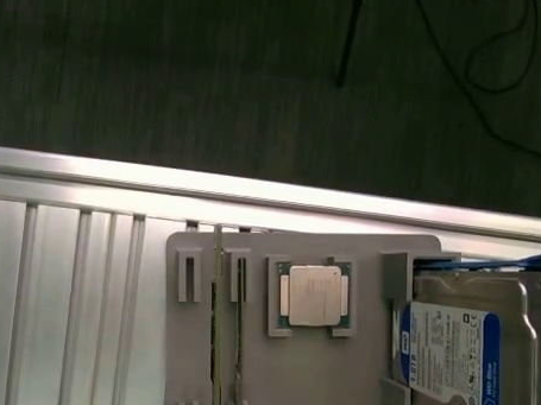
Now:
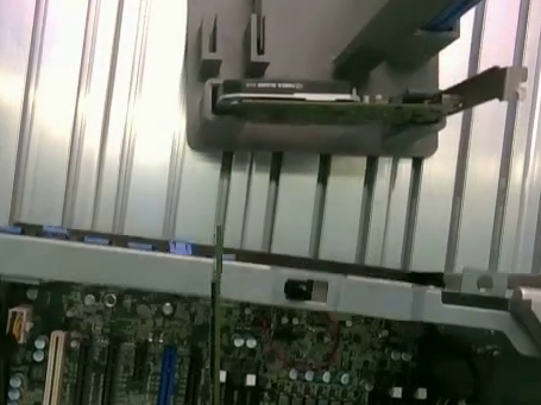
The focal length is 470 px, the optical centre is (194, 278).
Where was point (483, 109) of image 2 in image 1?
out of view
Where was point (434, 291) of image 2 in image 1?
out of view
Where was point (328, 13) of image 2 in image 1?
[316, 377]
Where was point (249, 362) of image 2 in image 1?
out of view
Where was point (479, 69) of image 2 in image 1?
out of view
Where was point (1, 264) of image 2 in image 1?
out of view
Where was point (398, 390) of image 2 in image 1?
out of view
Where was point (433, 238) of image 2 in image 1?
out of view
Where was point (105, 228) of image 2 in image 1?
out of view
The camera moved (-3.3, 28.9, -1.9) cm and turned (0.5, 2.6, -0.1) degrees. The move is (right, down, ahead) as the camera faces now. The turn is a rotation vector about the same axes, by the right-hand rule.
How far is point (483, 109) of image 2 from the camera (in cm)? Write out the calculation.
In image 1: out of view, so can't triangulate
Estimated depth ≈ 39.7 cm
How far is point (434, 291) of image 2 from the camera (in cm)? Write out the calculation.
In image 1: out of view, so can't triangulate
Estimated depth ≈ 23.2 cm
